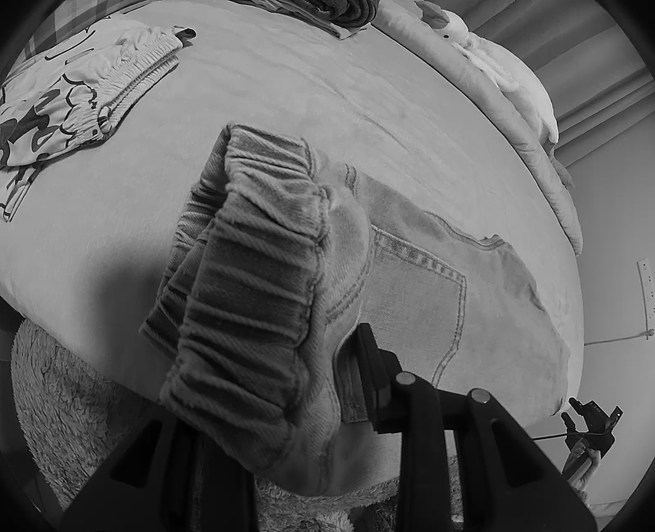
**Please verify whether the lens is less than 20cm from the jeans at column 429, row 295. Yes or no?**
Yes.

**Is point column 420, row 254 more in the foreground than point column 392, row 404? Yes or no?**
No.

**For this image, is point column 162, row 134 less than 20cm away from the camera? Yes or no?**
Yes.

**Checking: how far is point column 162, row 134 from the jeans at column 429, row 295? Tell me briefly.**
Estimated: 20.8cm.

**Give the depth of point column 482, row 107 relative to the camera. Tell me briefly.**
It's about 44.7cm away.

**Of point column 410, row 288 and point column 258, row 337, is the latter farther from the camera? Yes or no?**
No.

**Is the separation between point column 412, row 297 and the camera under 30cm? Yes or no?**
Yes.

